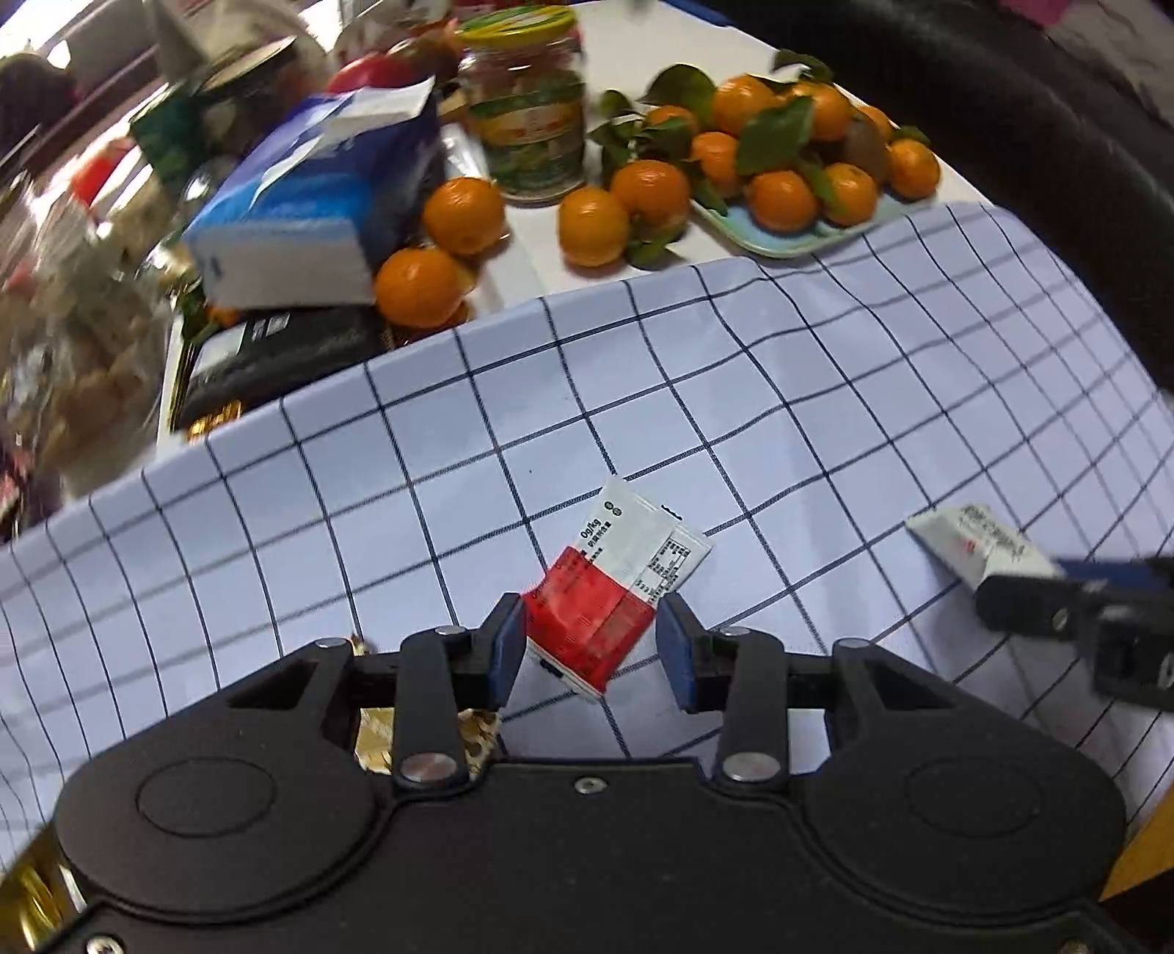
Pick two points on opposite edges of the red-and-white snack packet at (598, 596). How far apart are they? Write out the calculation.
Actual size ≈ 7.6 cm
Opposite edges: (546, 667), (664, 508)
Size in pixels = √((664 - 546)² + (667 - 508)²) = 198 px
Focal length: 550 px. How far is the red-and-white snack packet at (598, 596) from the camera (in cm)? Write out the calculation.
Depth = focal length · actual size / size in pixels = 550 · 7.6 / 198 = 21.1 cm
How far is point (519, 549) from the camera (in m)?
0.216
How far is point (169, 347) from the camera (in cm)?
26.5
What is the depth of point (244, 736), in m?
0.057
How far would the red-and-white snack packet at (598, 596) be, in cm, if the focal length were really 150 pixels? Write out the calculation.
Depth = focal length · actual size / size in pixels = 150 · 7.6 / 198 = 5.8 cm
